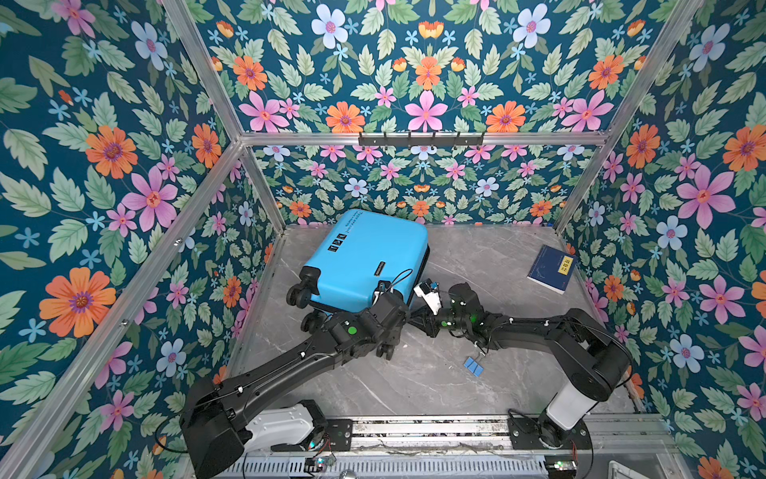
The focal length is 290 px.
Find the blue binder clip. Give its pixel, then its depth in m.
(469, 363), 0.854 m
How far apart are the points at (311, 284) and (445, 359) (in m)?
0.45
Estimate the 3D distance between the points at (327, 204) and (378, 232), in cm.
36.2
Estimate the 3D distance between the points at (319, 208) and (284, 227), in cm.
18.7
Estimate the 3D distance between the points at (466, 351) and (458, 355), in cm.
3.0
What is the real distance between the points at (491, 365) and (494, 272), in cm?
35.3
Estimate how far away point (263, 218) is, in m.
1.15
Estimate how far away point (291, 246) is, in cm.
116.9
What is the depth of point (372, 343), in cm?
54.7
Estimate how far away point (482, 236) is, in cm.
119.3
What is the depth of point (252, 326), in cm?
97.0
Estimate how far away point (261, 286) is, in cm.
109.9
